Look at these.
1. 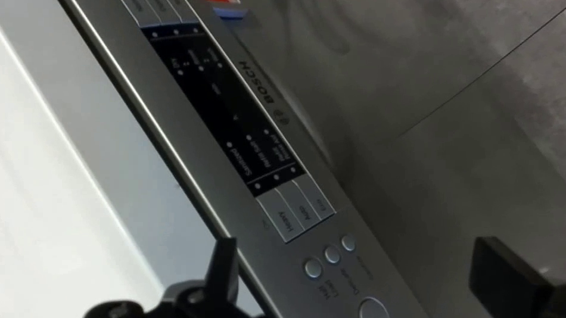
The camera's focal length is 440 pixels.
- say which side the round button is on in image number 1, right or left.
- Right
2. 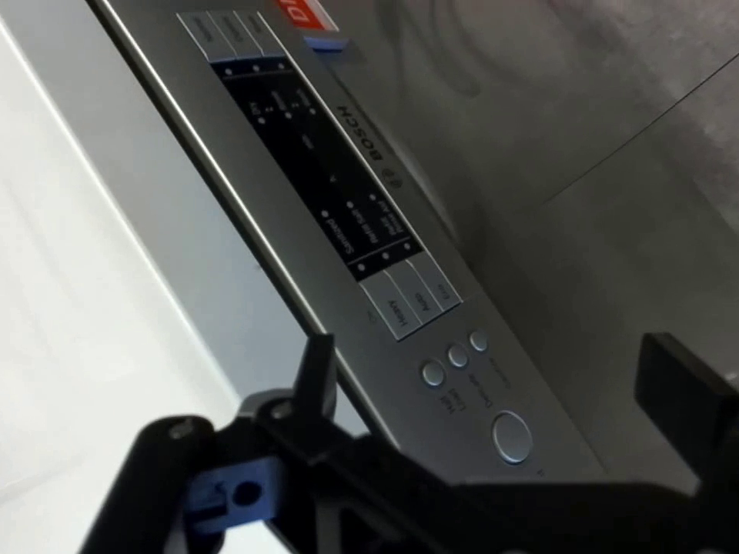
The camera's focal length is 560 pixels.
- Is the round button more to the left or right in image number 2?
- Right
